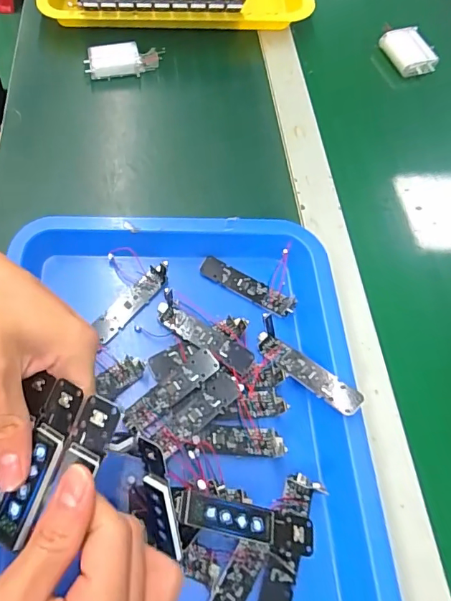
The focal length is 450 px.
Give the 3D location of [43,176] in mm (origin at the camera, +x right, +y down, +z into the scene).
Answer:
(-183, -124, 407)

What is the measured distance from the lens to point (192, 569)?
32.1 cm

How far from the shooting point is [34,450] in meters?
0.224

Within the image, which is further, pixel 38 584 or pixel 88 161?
pixel 88 161

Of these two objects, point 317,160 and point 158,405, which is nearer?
point 158,405

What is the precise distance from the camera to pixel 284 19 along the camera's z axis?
49.6 cm

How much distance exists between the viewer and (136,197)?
1.359 feet

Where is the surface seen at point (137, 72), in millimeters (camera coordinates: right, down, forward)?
(-99, -262, 465)

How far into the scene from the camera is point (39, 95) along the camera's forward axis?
0.435 metres

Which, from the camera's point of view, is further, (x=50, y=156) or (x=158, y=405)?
(x=50, y=156)

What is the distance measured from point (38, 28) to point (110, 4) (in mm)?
96

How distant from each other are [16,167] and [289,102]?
0.997ft

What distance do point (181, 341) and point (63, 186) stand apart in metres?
0.191

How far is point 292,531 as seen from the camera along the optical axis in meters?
0.309

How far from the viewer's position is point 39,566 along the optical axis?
0.194 metres

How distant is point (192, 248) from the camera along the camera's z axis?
1.283ft

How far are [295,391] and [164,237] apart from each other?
0.154 metres

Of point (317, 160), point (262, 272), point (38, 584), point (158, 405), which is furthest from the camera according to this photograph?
point (317, 160)

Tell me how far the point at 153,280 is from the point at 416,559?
25.0 centimetres

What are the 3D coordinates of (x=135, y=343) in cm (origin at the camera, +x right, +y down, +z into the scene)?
(-7.5, 3.1, 36.3)

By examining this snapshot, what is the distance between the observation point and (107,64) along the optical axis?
45.0 cm

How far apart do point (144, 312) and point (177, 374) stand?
5.7 cm

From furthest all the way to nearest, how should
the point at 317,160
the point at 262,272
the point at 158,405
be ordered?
the point at 317,160
the point at 262,272
the point at 158,405
